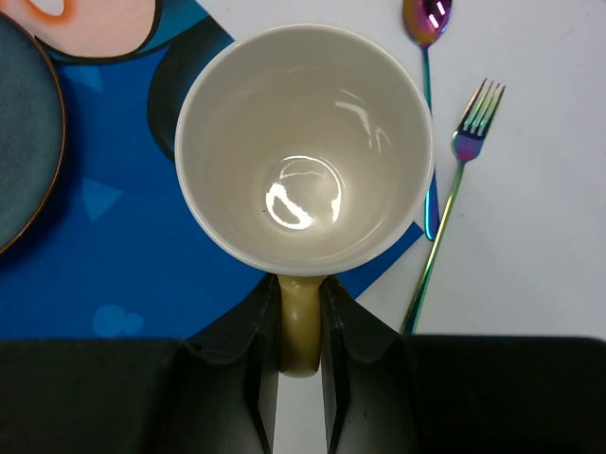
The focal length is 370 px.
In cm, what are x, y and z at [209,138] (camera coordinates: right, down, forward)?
(-3.0, -2.9, 12.5)

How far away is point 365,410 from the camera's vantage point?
0.166 feet

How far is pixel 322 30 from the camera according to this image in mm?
114

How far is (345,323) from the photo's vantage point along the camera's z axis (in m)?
0.089

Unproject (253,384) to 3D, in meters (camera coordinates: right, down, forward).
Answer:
(-0.008, 0.028, 0.066)

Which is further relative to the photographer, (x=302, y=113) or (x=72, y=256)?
(x=72, y=256)

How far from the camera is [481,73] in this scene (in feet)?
0.969

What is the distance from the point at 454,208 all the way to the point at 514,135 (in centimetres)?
7.7

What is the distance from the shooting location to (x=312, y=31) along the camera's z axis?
11.5cm

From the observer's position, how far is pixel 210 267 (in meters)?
0.271

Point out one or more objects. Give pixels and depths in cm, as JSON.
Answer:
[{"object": "shiny fork", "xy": [469, 132], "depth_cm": 28.8}, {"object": "cream mug", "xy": [303, 142], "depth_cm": 14.9}]

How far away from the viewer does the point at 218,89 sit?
119mm

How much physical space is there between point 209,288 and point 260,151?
0.504ft

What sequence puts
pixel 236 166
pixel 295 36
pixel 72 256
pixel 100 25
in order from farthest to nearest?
pixel 100 25 > pixel 72 256 > pixel 236 166 > pixel 295 36

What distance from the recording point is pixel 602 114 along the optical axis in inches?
11.58

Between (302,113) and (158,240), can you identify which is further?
(158,240)

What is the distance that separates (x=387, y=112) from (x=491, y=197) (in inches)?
7.83

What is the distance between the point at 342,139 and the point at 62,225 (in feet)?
0.753
